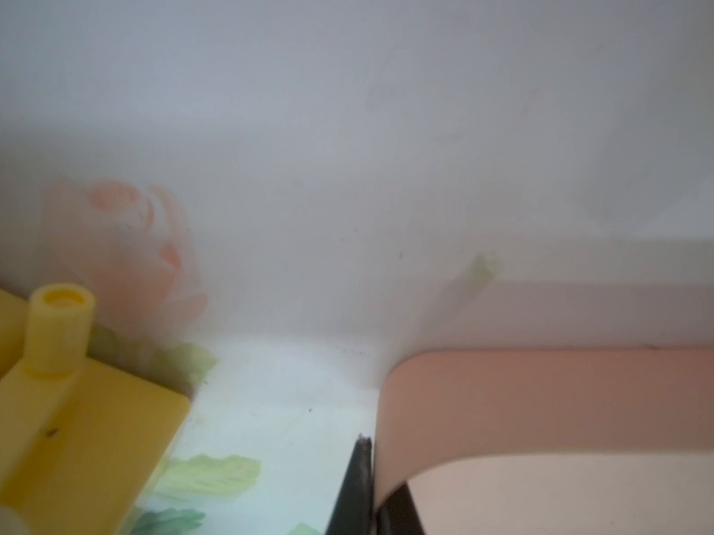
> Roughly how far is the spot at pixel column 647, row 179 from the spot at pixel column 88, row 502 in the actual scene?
0.159 m
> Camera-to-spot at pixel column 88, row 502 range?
0.076 m
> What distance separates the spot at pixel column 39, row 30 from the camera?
0.067 m
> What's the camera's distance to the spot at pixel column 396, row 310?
0.091 m
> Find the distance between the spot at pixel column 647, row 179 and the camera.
0.072 m
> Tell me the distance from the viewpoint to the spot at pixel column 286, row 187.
0.078 m
